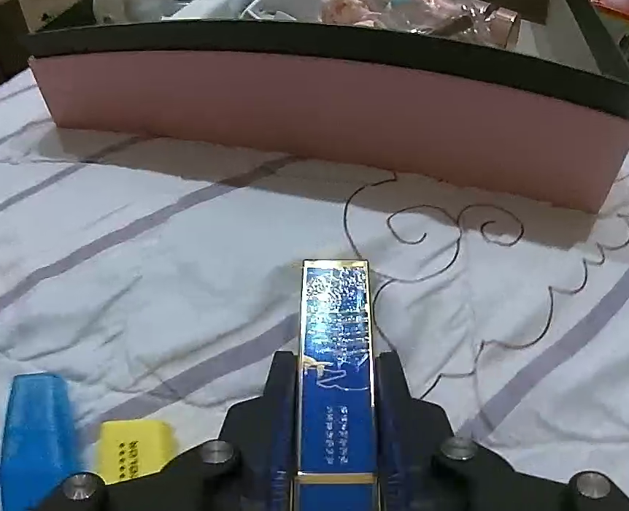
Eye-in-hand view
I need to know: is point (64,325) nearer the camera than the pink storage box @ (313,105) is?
Yes
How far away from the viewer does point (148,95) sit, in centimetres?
I'd say 18.4 cm.
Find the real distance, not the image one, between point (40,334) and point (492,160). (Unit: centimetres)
About 17.3 cm.
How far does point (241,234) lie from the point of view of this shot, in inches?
6.1 in.
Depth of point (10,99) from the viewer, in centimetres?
24.7 cm or so.
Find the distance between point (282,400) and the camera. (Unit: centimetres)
Maybe 9.6 cm.
